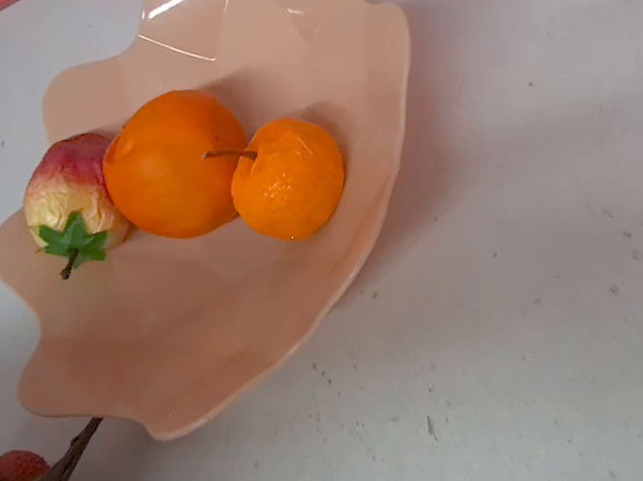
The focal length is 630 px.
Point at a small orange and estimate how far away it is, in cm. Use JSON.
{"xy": [164, 174], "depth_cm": 31.2}
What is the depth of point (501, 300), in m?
0.272
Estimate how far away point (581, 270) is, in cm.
26.2
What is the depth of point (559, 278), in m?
0.265
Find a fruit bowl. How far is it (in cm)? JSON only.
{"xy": [170, 323], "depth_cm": 33.1}
